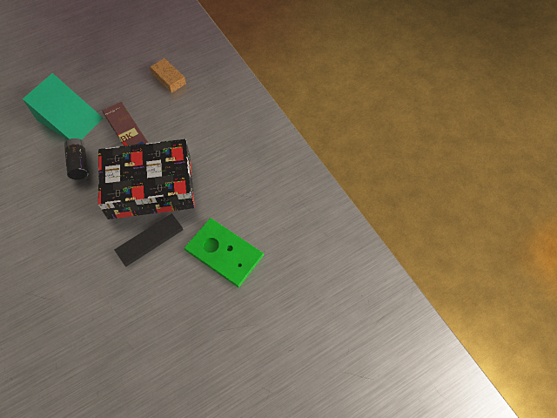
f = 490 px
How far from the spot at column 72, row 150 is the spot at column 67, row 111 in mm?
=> ~71 millimeters
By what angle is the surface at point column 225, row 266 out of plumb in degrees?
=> ~90 degrees
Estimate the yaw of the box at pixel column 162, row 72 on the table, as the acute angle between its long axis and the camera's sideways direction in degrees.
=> ~48 degrees
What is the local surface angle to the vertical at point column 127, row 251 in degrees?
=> ~90 degrees
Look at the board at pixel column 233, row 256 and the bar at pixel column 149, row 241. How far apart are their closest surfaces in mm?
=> ~20 millimeters
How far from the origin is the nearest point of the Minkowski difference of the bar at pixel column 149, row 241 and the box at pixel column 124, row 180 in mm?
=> ~7 millimeters
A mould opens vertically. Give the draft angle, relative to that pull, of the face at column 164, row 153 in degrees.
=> ~90 degrees
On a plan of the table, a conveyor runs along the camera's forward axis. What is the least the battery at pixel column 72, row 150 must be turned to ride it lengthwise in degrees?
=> ~18 degrees
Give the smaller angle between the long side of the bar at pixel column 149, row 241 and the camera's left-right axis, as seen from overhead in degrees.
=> ~38 degrees
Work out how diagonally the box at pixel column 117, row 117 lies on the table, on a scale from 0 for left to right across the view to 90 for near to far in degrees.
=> ~56 degrees
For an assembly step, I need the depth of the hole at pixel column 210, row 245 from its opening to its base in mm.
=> ~7 millimeters
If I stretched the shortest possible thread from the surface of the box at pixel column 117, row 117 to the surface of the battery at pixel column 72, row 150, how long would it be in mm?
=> ~43 millimeters
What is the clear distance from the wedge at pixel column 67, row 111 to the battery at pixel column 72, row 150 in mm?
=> ~9 millimeters
